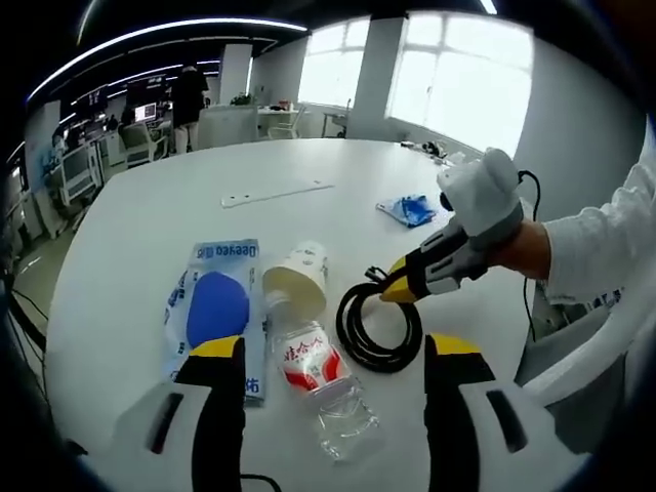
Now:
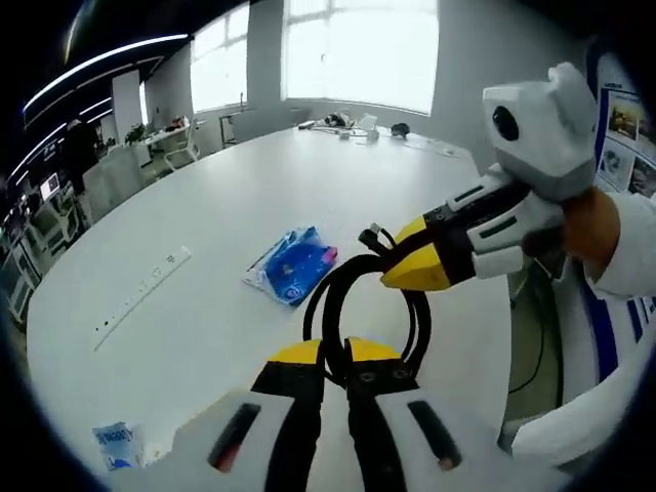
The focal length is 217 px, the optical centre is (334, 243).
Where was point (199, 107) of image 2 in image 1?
[305, 98]
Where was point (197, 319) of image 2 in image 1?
[342, 213]
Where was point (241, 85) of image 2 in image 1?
[350, 92]
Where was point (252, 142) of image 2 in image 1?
[364, 142]
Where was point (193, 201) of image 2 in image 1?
[326, 160]
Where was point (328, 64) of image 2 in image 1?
[433, 96]
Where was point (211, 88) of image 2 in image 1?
[320, 86]
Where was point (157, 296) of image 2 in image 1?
[306, 195]
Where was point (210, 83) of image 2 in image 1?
[320, 80]
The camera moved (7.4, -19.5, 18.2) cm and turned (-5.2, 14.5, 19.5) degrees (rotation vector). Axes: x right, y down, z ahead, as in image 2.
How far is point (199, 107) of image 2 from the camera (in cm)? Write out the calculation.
In image 1: (305, 98)
Lens distortion: too large to triangulate
Estimated depth ≈ 292.8 cm
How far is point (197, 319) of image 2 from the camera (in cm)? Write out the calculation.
In image 1: (342, 213)
Lens distortion: too large to triangulate
Estimated depth ≈ 25.1 cm
